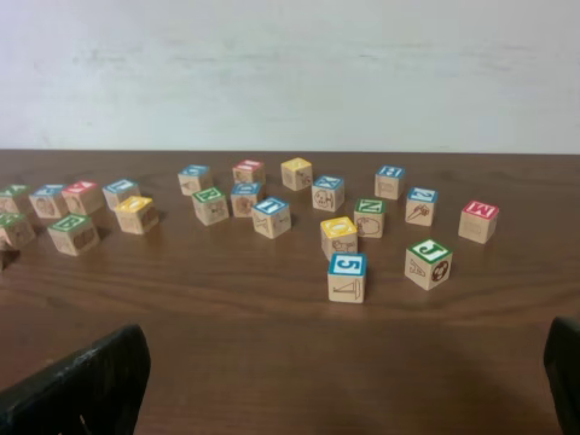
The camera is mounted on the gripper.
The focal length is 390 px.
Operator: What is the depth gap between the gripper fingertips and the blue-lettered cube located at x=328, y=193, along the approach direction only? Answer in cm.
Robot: 35.3
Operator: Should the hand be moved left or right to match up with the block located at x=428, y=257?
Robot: right
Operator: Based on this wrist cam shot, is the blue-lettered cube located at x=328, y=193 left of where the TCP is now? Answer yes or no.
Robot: Yes.
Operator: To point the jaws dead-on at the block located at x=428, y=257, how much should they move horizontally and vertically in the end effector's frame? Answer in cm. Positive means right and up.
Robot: 7.6, -10.4
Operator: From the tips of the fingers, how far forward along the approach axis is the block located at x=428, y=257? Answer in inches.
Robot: 8.8
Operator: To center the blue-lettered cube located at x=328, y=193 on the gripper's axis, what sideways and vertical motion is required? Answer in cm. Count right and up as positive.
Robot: -1.6, -9.5
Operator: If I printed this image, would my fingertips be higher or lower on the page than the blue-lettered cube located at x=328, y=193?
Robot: Lower.
